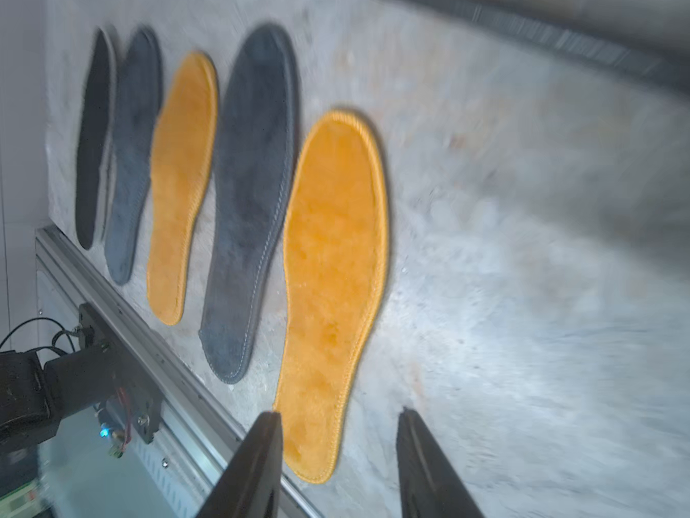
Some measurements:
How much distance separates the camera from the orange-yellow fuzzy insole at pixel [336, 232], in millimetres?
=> ~212 millimetres
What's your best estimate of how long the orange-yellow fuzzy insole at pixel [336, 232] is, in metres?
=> ~0.236 metres
